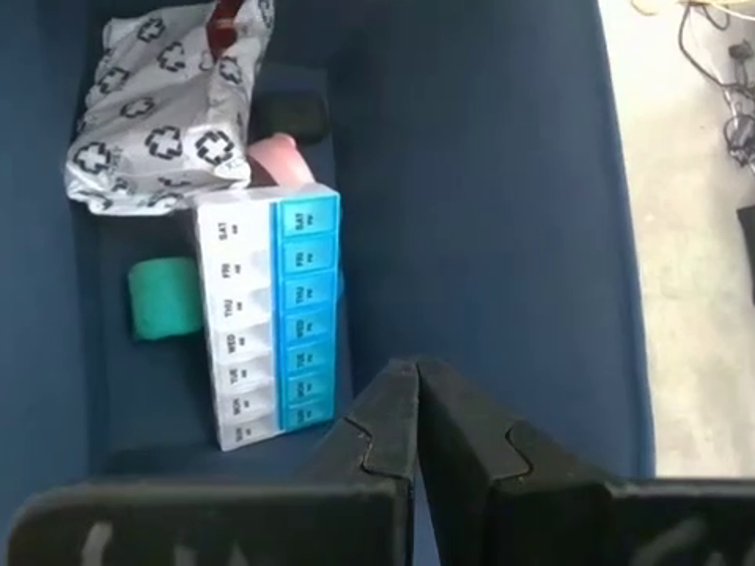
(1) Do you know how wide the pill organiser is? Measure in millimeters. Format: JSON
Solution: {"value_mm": 91}
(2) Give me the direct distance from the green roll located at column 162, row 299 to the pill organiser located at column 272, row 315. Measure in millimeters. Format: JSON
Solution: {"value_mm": 77}
